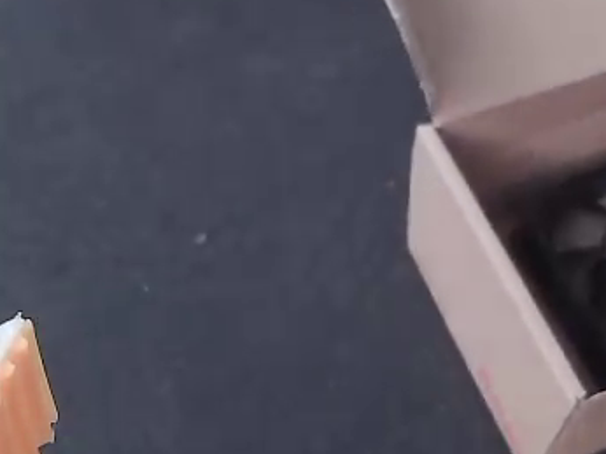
Tell me if the spot at pixel (158, 92) is nearer to the camera than 20 centimeters.
no
Tell me if the spot at pixel (456, 79) is nearer to the camera than 23 centimeters.
no
Tell me if the spot at pixel (0, 97) is nearer to the camera than 26 centimeters.
no
Tell me if the spot at pixel (181, 267) is nearer to the camera than 87 centimeters.
yes
Tell me if the spot at pixel (167, 32) is nearer to the camera than 20 centimeters.
no
Tell me if the spot at pixel (137, 141) is nearer to the camera than 22 centimeters.
no
What's the distance to the spot at pixel (286, 205) from the camera position? Round it.
It's roughly 46 centimeters from the lens.
Q: distance between the spot at pixel (456, 79) and the spot at pixel (137, 141)? Round it.
It's about 18 centimeters.
